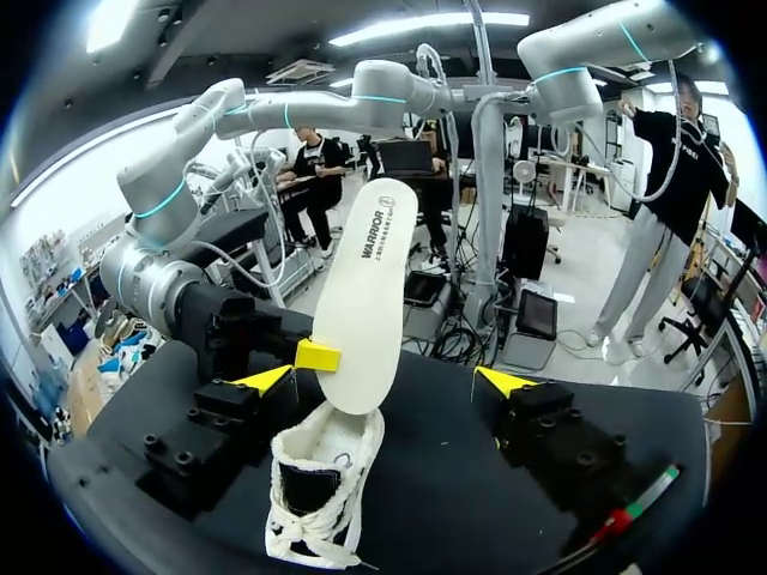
Input: If a ripple spread out evenly in all directions from the camera, which object would it pass second, the black tongue or the insole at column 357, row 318?
Output: The insole
Input: If this photo were converted to a disparity image with closer points shown lighter, which would be lighter, the insole or the black tongue?
Output: The black tongue
